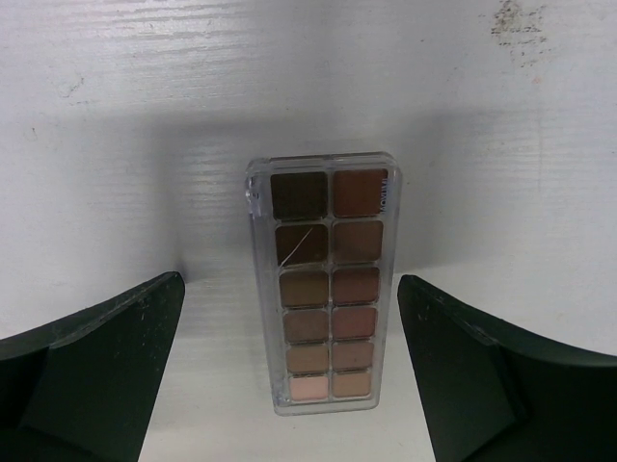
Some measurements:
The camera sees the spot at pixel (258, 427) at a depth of 8.2 inches.
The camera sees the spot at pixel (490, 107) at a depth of 4.8 inches.
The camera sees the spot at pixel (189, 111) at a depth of 4.6 inches.
